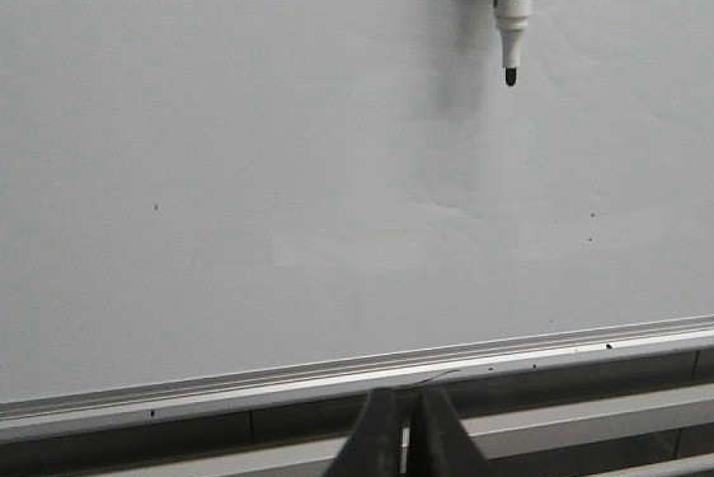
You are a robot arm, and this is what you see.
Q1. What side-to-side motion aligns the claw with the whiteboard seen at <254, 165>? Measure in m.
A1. 0.062 meters to the left, approximately.

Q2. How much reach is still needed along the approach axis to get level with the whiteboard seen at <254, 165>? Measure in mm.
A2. Something like 164 millimeters.

